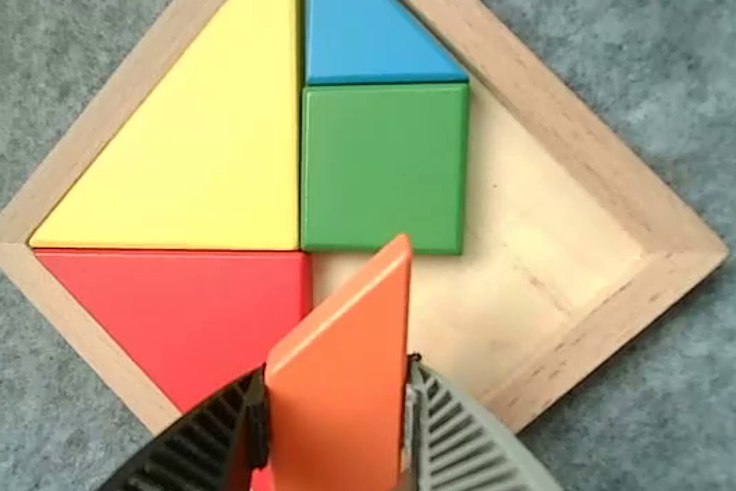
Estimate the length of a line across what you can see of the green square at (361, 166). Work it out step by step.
True span ≈ 3.5 cm
Edge pixels: (301, 165), (464, 169)
Span in the image = √((464 - 301)² + (169 - 165)²) = 163 px
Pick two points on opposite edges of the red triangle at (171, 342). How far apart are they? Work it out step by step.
True span ≈ 3.5 cm
Edge pixels: (171, 398), (172, 250)
Span in the image = √((172 - 171)² + (398 - 250)²) = 148 px
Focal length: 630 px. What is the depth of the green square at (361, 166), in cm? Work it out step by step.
Depth = focal length × true span / span in the image = 630 × 3.5 / 163 = 13.5 cm
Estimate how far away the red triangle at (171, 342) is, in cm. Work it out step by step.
Depth = focal length × true span / span in the image = 630 × 3.5 / 148 = 14.9 cm
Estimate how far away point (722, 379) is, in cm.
13.5
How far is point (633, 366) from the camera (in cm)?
13.9
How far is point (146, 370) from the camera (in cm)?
15.1
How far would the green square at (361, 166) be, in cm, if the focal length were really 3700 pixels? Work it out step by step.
Depth = focal length × true span / span in the image = 3700 × 3.5 / 163 = 79.4 cm
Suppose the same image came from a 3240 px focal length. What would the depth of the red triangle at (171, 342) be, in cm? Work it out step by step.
Depth = focal length × true span / span in the image = 3240 × 3.5 / 148 = 76.6 cm
